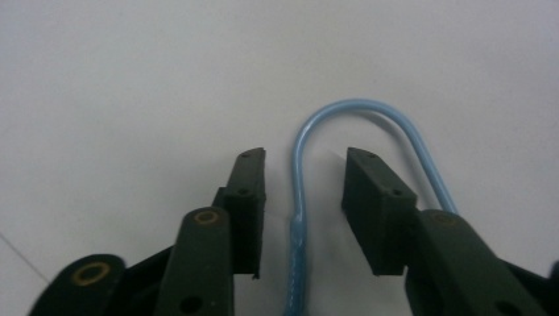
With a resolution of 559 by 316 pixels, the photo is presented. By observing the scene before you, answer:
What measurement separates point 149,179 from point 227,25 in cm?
7.4

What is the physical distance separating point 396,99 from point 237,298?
0.323ft

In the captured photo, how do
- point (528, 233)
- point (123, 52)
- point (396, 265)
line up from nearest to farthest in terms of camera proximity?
point (396, 265) < point (528, 233) < point (123, 52)

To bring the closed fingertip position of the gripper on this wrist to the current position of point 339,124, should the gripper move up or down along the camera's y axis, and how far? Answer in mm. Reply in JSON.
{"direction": "up", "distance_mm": 22}

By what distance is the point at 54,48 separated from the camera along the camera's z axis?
4.98 inches

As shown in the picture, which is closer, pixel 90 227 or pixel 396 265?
pixel 396 265

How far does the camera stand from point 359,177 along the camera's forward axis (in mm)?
83

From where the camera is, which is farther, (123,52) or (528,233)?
(123,52)

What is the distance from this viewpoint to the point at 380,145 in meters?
0.112

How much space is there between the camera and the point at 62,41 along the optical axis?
12.7 centimetres

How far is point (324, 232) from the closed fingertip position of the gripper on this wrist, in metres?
0.022

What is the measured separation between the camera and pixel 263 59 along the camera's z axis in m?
0.121

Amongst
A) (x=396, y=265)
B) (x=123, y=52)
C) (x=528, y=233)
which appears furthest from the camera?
(x=123, y=52)

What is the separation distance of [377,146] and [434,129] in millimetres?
24

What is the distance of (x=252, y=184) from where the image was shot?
0.245 feet

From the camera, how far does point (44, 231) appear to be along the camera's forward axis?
11.2cm

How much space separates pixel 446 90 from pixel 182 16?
117mm

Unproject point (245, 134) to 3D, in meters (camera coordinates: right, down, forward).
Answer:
(-0.013, -0.009, 0.116)

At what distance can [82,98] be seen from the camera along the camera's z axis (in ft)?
0.399

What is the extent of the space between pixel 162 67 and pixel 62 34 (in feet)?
0.165

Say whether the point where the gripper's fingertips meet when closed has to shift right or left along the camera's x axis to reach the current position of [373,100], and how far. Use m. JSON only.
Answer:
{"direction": "right", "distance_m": 0.029}

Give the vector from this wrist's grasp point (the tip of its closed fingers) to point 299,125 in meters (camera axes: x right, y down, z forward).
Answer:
(0.000, -0.021, 0.003)

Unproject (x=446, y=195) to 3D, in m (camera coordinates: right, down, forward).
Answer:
(0.063, 0.014, 0.106)

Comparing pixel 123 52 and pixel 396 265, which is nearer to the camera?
pixel 396 265

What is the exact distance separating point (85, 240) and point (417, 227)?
0.118m

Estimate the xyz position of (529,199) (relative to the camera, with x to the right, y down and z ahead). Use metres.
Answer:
(0.094, 0.015, 0.106)

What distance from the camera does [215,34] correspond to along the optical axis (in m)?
0.124
